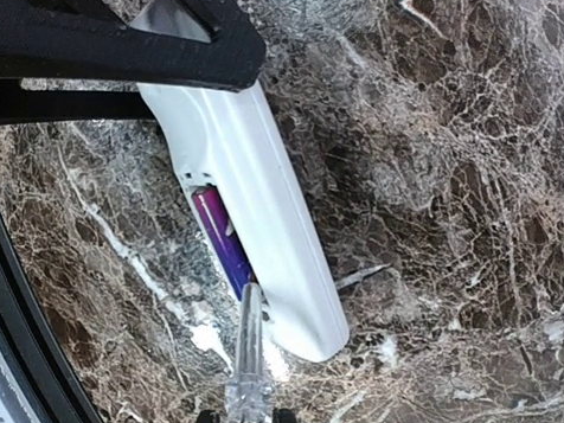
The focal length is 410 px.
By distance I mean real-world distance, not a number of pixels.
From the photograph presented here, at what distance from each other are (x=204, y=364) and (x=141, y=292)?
4.6 cm

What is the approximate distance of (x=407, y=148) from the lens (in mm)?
155

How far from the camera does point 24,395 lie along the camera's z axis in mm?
212

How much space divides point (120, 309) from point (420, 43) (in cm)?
18.5

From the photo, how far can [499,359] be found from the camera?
15.9cm

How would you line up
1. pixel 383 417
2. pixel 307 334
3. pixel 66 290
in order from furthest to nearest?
pixel 66 290 > pixel 383 417 > pixel 307 334

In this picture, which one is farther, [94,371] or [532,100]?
[94,371]

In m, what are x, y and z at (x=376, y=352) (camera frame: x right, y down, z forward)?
(0.042, 0.061, 0.168)

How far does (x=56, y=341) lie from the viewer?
0.201 metres

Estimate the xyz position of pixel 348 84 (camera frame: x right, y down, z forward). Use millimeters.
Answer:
(27, -50, 156)

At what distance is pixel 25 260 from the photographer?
0.646 ft

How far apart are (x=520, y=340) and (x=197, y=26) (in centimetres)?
17.7

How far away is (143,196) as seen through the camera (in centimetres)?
17.8

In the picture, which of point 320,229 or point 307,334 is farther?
point 320,229

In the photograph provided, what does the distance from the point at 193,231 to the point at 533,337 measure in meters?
0.162

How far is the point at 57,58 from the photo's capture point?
6.5 centimetres

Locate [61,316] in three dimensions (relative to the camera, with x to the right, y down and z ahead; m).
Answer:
(-0.122, 0.059, 0.197)

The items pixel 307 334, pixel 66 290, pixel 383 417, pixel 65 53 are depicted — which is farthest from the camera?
pixel 66 290

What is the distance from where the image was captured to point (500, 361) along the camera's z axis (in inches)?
6.25

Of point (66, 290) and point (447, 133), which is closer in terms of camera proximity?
point (447, 133)

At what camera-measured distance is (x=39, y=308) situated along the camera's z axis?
20.0cm

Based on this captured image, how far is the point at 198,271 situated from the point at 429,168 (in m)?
0.108

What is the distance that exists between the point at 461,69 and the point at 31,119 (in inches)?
6.37
